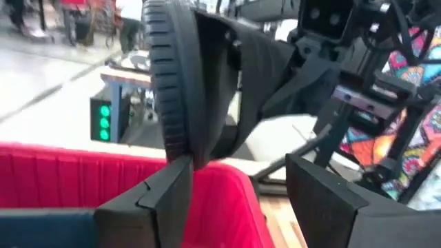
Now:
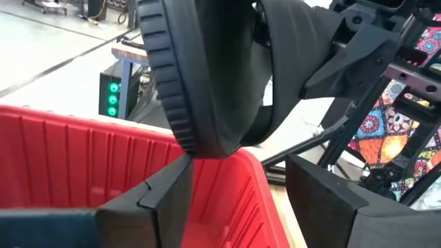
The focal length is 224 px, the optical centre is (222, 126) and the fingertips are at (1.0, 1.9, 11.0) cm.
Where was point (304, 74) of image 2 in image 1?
[262, 97]
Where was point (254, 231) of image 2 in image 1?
[247, 246]
